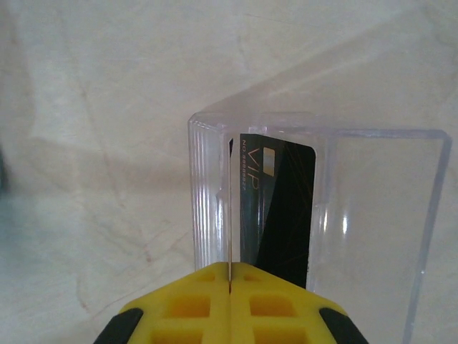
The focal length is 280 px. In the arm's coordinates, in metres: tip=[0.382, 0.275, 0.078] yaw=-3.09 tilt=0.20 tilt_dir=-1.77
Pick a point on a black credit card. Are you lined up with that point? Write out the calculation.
Black credit card: pixel (279, 215)
Going straight down, the gripper lands at: (223, 208)
Error right in the picture: about 0.023 m
Error up in the picture: about 0.009 m (measured in the arm's xy plane; from this camera angle, the point appears below the landing spot)
Picture right, in the arm's axes = (cos(yaw), sin(yaw)) = (cos(-3.09), sin(-3.09)) = (-0.999, -0.052)
Picture up, in the arm's axes = (-sin(yaw), cos(yaw)) = (0.052, -0.999)
Move = error right * picture right + error up * picture up = 0.023 * (-0.999, -0.052) + 0.009 * (0.052, -0.999) = (-0.023, -0.010) m
Target = tip + move = (0.382, 0.275) + (-0.023, -0.010) = (0.359, 0.265) m
Distance to move = sqrt((-0.023)^2 + (-0.010)^2) = 0.025 m
Lined up (within 0.02 m)? 0.025 >= 0.02, so no
